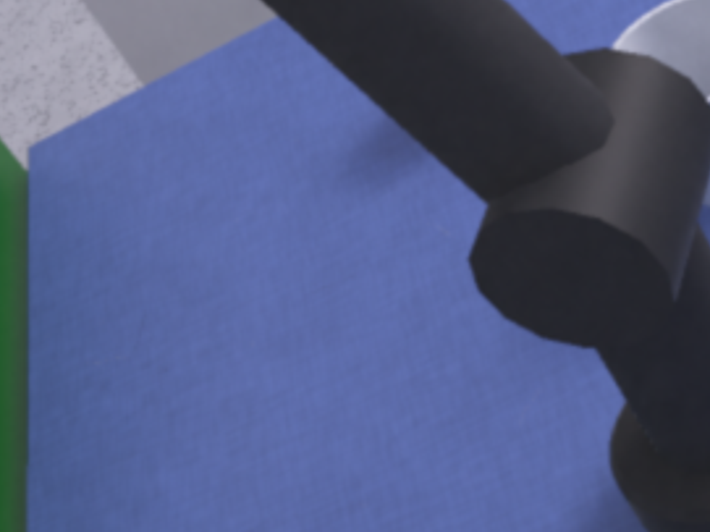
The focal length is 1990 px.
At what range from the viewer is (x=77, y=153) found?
134.2 centimetres

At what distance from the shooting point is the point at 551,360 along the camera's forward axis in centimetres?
98.5

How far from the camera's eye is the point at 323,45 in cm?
71.8

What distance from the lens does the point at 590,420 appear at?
94.4 centimetres

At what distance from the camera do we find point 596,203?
0.724 metres

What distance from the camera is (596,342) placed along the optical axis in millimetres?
774

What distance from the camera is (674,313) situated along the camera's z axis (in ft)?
2.557

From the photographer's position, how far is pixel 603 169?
2.410 ft

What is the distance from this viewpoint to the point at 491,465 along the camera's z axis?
95.4 centimetres
